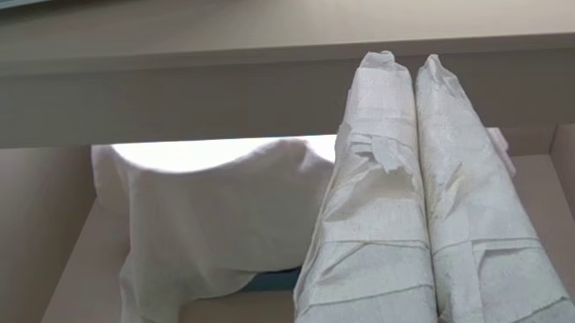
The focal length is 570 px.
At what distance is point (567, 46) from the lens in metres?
0.412

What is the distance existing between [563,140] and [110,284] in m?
0.754

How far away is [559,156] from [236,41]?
0.693 m

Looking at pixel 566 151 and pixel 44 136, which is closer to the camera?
pixel 44 136

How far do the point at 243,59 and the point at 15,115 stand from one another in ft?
0.695

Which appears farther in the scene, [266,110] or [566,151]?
[566,151]

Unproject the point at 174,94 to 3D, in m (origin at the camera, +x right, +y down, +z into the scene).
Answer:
(-0.091, -0.056, 0.484)

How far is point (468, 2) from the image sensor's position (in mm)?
452

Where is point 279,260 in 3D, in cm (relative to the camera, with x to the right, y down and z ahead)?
(-0.8, 13.5, 80.0)

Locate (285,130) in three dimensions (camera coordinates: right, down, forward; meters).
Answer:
(0.000, -0.027, 0.507)

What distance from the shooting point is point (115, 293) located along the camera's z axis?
0.907 meters

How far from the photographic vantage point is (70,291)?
0.922 meters

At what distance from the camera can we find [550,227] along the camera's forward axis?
872 mm

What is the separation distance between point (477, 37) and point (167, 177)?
446 mm

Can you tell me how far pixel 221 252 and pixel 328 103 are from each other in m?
0.381

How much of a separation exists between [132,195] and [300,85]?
378 millimetres

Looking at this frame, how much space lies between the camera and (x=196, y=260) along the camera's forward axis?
804 mm

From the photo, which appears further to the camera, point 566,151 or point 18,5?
point 566,151

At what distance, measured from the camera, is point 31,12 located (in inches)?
20.62

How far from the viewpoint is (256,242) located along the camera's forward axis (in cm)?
78.1

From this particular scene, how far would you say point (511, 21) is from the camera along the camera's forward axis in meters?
0.423
